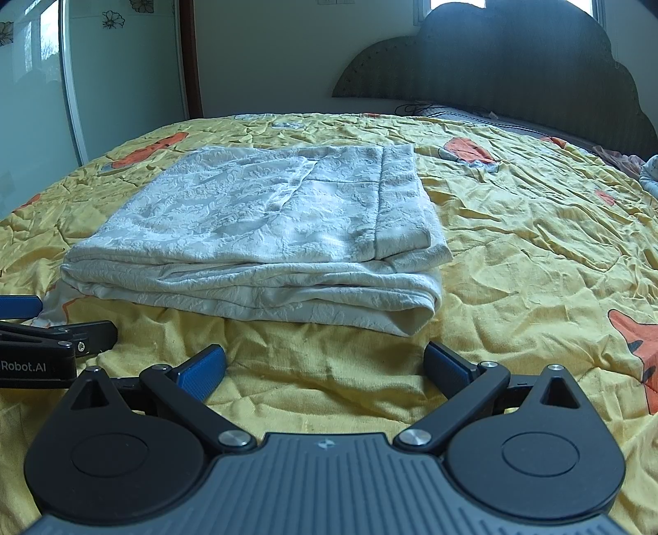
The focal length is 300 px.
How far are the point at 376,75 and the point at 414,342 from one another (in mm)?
1415

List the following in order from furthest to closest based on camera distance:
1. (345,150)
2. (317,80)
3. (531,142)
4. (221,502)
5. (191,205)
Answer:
1. (317,80)
2. (531,142)
3. (345,150)
4. (191,205)
5. (221,502)

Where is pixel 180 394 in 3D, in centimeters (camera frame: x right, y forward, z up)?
(-3.9, 7.1, -3.2)

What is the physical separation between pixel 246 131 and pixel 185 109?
3.928 feet

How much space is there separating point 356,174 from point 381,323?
158 millimetres

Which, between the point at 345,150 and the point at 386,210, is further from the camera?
the point at 345,150

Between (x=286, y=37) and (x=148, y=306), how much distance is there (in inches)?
60.07

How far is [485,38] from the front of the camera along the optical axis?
94.6cm

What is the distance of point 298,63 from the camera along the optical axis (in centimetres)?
123.1

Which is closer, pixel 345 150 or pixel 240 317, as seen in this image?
pixel 240 317

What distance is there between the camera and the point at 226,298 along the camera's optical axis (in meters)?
0.165

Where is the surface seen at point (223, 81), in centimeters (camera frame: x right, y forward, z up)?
(-53.3, 132.1, 101.3)

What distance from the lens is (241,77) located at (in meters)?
1.305

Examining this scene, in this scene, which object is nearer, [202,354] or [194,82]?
[202,354]

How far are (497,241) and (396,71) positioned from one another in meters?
1.309

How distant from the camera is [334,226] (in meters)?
0.197

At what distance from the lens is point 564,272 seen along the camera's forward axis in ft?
0.617

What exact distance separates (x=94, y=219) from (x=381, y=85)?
134.5 centimetres

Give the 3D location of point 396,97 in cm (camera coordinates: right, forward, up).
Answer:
(33.2, 123.1, 81.8)

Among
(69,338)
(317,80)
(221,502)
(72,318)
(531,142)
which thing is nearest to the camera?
(221,502)

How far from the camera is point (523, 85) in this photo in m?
1.031

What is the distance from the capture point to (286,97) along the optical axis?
134.7cm

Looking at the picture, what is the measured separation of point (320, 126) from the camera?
1.835 ft
